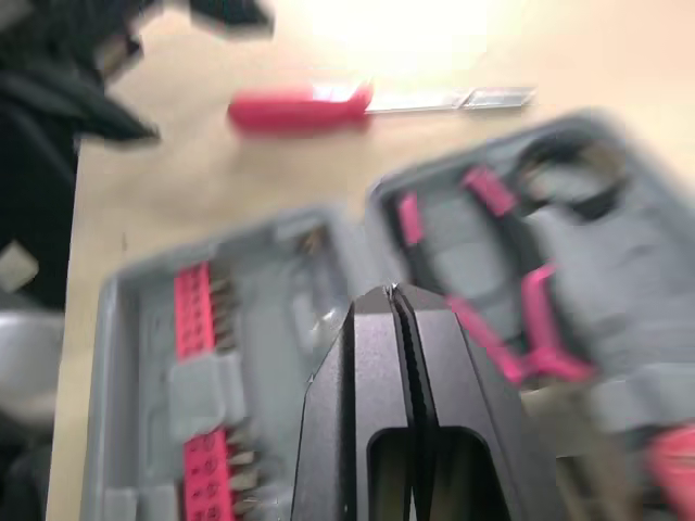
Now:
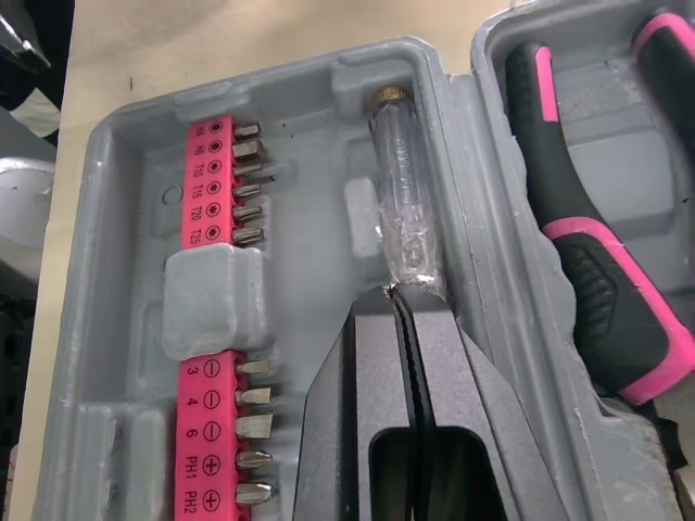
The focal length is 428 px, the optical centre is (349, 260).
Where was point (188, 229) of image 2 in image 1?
[181, 346]
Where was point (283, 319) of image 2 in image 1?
[257, 401]
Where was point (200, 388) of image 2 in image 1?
[200, 459]
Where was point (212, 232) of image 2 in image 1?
[199, 346]
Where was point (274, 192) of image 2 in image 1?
[241, 313]
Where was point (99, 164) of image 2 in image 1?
[109, 305]
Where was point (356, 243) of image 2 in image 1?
[303, 340]
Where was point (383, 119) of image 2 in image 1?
[311, 254]
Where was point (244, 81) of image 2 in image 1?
[213, 240]
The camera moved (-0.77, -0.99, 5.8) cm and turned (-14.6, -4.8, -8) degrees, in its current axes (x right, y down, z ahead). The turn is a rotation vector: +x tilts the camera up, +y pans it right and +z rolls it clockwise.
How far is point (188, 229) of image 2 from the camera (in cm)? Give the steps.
In image 1: (181, 346)
Lens distortion: small
With the camera's turn undone = (181, 346) rotated by (14.6, 4.8, 8) degrees = (220, 214)
Disparity in x = 220 - 188 = 32 px
Pixels from centre = 220 - 349 = -129 px
Depth = (focal length × move right - pixels from centre × move ahead) / disparity = (428 × (-0.77) - (-129) × 5.8) / 32 = (-329.56 - (-748.2)) / 32 = 418.64 / 32 = 13.1 cm
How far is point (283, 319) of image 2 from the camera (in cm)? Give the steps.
In image 1: (257, 401)
Lens distortion: small
With the camera's turn undone = (257, 401) rotated by (14.6, 4.8, 8) degrees = (287, 276)
Disparity in y = 276 - 319 = -43 px
Pixels from centre = 276 - 260 = 16 px
Depth = (focal length × move down - pixels from centre × move ahead) / disparity = (428 × (-0.99) - 16 × 5.8) / (-43) = (-423.72 - 92.8) / (-43) = -516.52 / (-43) = 12.0 cm
